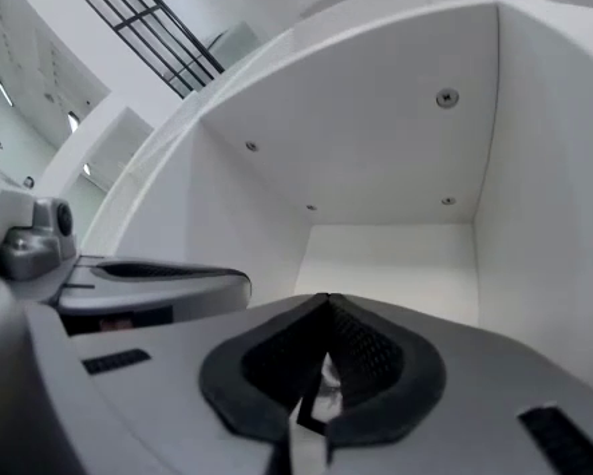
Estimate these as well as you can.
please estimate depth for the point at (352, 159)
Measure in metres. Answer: It's 0.175 metres away.
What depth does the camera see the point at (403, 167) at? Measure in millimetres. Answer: The depth is 163 millimetres.
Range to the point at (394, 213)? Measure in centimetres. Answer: The point at (394, 213) sits about 24.1 centimetres away.
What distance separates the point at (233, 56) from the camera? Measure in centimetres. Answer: 298.4 centimetres or so.
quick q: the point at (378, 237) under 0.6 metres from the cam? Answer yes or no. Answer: Yes.
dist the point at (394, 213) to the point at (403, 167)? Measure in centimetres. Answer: Roughly 8.9 centimetres in a straight line.
